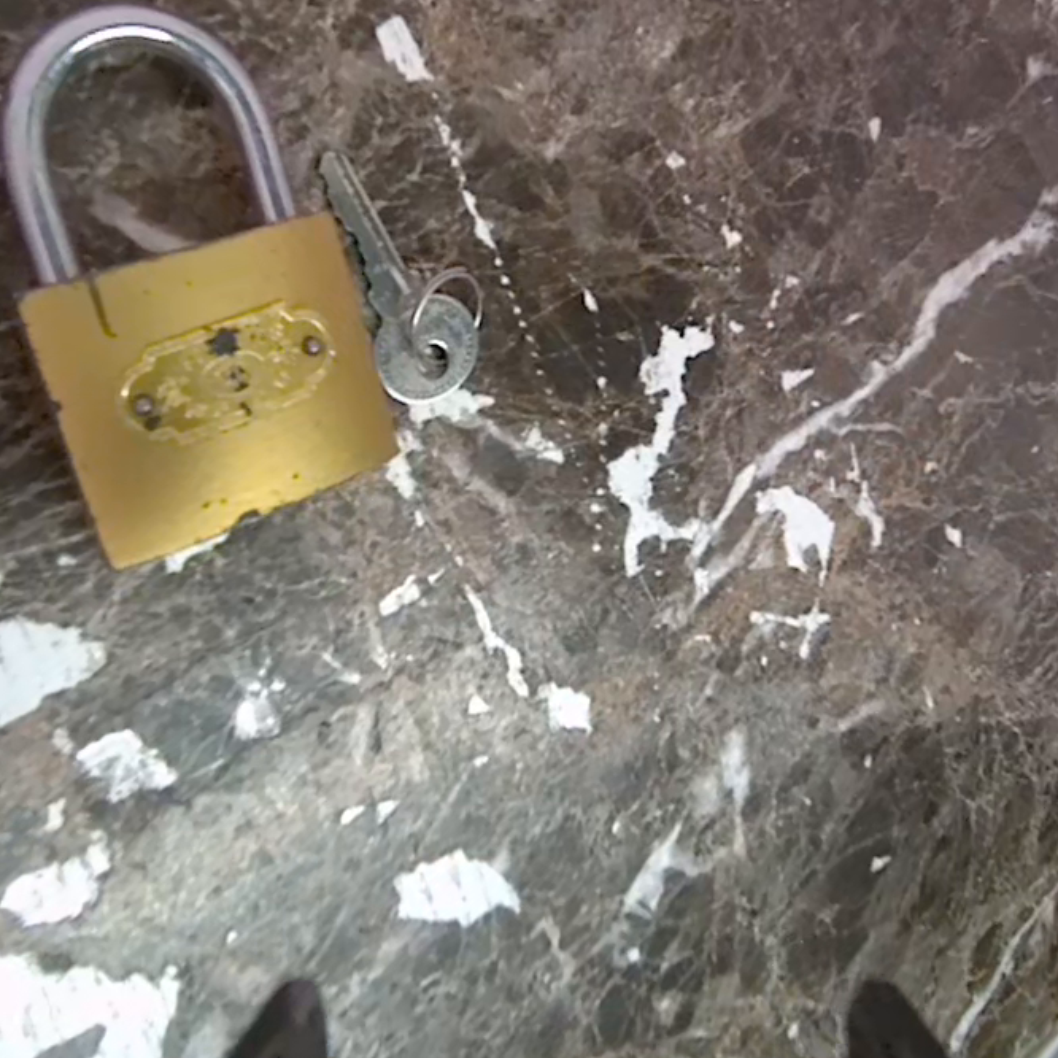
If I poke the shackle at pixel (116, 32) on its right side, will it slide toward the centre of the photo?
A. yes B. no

B

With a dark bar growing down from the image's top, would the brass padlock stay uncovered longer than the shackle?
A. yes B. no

A

